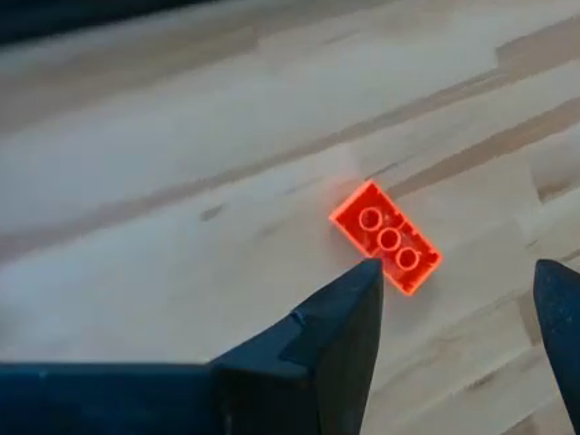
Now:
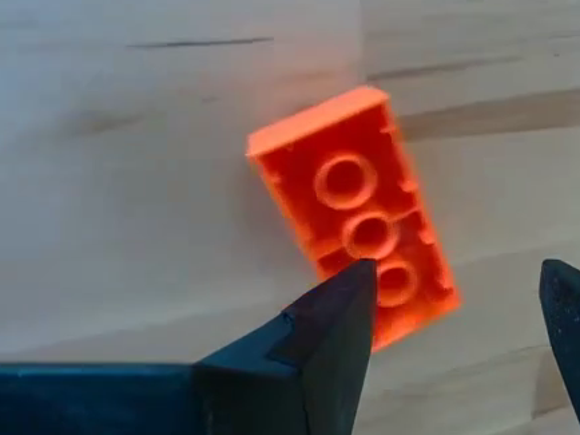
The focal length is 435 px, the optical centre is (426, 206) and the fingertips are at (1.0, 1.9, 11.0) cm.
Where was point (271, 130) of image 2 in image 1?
[338, 209]
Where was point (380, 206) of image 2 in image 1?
[389, 225]
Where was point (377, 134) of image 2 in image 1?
[376, 196]
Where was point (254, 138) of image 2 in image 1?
[331, 214]
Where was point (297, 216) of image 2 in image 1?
[358, 236]
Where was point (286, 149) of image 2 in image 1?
[344, 213]
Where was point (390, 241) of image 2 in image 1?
[399, 239]
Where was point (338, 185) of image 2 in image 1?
[368, 221]
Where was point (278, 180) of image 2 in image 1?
[344, 226]
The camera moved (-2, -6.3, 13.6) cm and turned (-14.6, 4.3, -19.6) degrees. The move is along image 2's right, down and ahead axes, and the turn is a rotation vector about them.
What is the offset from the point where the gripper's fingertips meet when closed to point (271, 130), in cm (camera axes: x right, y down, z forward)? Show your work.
In image 1: (338, 209)
Lens distortion: small
Corrected for the turn = (338, 209) rotated by (14.6, -4.3, 19.6) degrees = (324, 59)
Shift in y = 59 - 130 = -71 px
Pixels from centre = 59 - 206 = -147 px
Depth = (focal length × move down - pixels from centre × move ahead) / shift = (435 × (-6.3) - (-147) × 13.6) / (-71) = (-2740.5 - (-1999.2)) / (-71) = -741.3 / (-71) = 10.4 cm
Right of the camera = (x - centre x) × depth / focal length = (271 - 426) × 10.4 / 435 = -3.7 cm
Down from the camera = (y - centre y) × depth / focal length = (130 - 206) × 10.4 / 435 = -1.8 cm
From the fingertips = (right, down, depth) - fingertips = (-3.7, -1.8, 10.4) - (1.0, 1.9, 11.0) = (-4.7, -3.7, -0.6) cm
Would closing now pinch that exact spot? no
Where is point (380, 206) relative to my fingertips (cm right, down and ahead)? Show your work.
In image 1: (389, 225)
Lens distortion: small
Corrected for the turn = (389, 225) rotated by (14.6, -4.3, 19.6) degrees = (370, 95)
Shift in y = 95 - 206 = -111 px
Pixels from centre = 95 - 206 = -111 px
Depth = (focal length × move down - pixels from centre × move ahead) / shift = (435 × (-6.3) - (-111) × 13.6) / (-111) = (-2740.5 - (-1509.6)) / (-111) = -1230.9 / (-111) = 11.1 cm
Right of the camera = (x - centre x) × depth / focal length = (380 - 426) × 11.1 / 435 = -1.2 cm
Down from the camera = (y - centre y) × depth / focal length = (206 - 206) × 11.1 / 435 = 0.0 cm
From the fingertips = (right, down, depth) - fingertips = (-1.2, 0.0, 11.1) - (1.0, 1.9, 11.0) = (-2.2, -1.9, 0.1) cm
Would closing now pinch that exact spot? maybe
